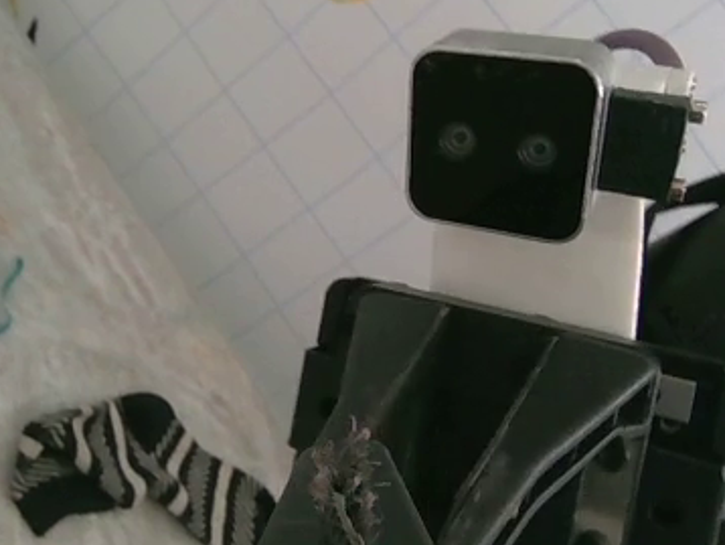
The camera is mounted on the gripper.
Operator: depth of pixel (478, 394)
Roughly is fine. Answer in a sentence.
Robot: I'd say 17 centimetres.
Operator: i need the depth for pixel (559, 430)
Roughly is fine. Tell me briefly.
Robot: Roughly 14 centimetres from the viewpoint.
Operator: Is the distance from the camera to pixel (482, 329) greater than the distance to pixel (185, 144)?
Robot: No.
Operator: Who's closer to the camera, pixel (67, 339) or pixel (39, 41)? Answer in a sentence.
Robot: Pixel (67, 339) is closer.
Operator: If I'm looking through this camera, how far away is pixel (361, 53)? Roughly is fine. Tell me briefly.
Robot: Close to 74 centimetres.
Operator: If you measured straight from pixel (361, 53) to pixel (482, 329) with a ruler, what would you get? Roughly is fine. Tell me briefly.
Robot: 61 centimetres
